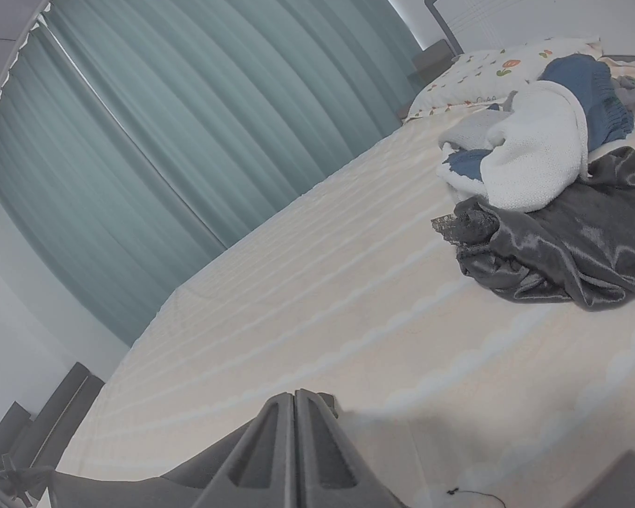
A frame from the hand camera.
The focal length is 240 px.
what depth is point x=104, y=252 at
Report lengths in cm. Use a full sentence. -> Seen from the camera, point x=104, y=252 lies at a depth of 144.0 centimetres.
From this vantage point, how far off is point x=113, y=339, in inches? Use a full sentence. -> From where the picture was taken, point x=113, y=339 is about 68.0 inches away.
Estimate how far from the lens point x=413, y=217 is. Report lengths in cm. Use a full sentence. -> From where the picture was taken, point x=413, y=217 is about 37.3 centimetres away.
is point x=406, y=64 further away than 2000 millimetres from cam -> Nope
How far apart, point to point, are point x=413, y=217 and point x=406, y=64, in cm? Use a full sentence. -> distance from point x=413, y=217 to point x=406, y=64 is roughly 139.1 centimetres
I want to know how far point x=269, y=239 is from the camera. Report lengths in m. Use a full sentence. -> Relative to the camera, point x=269, y=239 sits at a depth of 0.809 metres.
